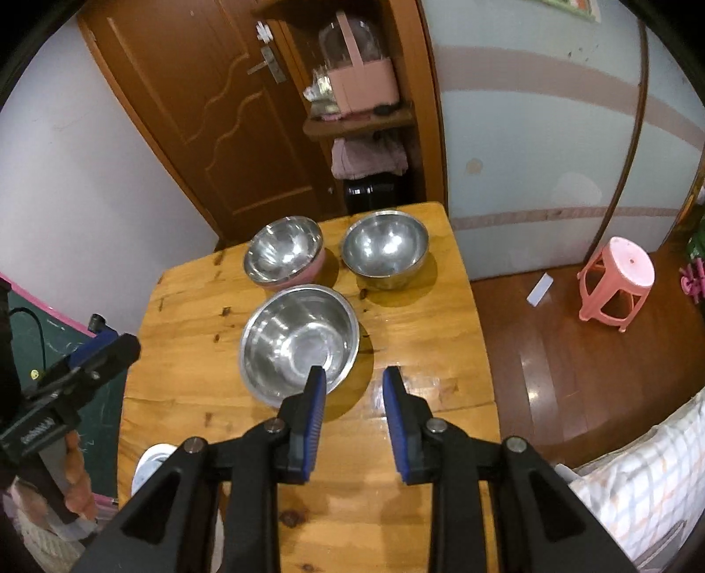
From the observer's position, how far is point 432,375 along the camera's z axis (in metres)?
0.285

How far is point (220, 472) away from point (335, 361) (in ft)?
0.847

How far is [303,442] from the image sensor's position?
7.4 cm

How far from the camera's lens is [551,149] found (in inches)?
20.43

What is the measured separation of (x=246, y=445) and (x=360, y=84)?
0.795m

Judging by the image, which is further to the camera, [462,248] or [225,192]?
[225,192]

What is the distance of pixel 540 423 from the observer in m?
0.720

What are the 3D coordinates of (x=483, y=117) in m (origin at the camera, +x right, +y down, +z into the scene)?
(0.317, -0.455, 0.483)

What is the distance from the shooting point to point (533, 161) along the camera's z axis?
0.570 m

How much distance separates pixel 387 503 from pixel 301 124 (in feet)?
4.510

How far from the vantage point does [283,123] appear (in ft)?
3.415

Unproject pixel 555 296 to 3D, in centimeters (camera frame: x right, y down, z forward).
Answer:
(87.6, -3.1, 92.9)

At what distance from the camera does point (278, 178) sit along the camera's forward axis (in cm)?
131.8

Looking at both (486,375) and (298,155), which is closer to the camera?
(486,375)

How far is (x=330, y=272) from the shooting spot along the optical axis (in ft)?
1.319

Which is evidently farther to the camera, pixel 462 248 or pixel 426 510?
pixel 462 248

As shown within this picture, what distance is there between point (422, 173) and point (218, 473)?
0.747 metres

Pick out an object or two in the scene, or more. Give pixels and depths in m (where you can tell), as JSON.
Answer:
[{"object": "white plate", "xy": [150, 463], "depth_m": 0.277}, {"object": "pink stool", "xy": [617, 276]}, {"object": "pink bowl", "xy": [284, 254], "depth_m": 0.392}, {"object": "small steel bowl", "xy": [386, 247], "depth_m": 0.352}, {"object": "green chalkboard", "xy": [53, 348]}]
